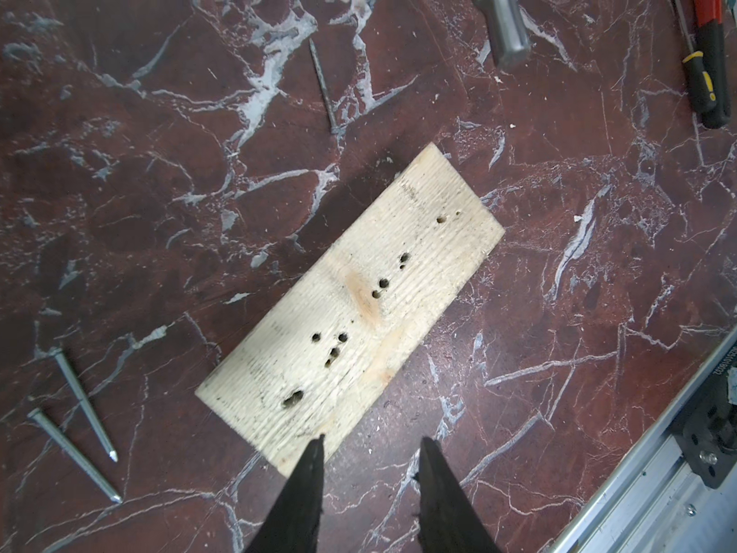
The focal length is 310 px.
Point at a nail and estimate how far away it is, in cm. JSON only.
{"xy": [37, 415], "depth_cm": 17.1}
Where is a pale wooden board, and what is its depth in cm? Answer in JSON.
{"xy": [274, 365], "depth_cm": 17.3}
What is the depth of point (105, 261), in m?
0.188
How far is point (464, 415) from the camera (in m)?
0.244
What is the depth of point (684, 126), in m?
0.339
